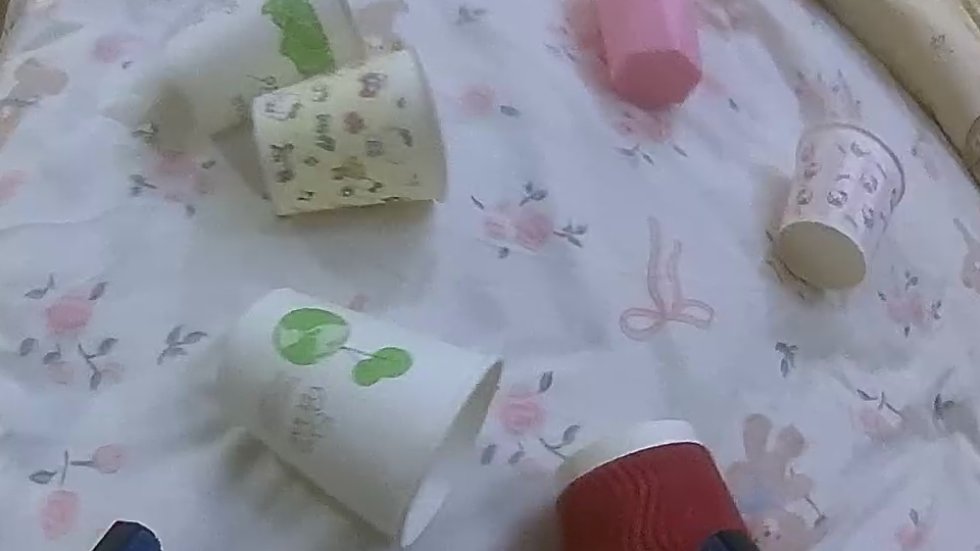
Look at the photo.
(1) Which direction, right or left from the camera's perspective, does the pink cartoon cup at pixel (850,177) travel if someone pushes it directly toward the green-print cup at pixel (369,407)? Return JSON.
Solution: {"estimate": "left"}
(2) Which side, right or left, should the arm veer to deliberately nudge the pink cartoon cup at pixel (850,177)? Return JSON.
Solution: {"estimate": "right"}
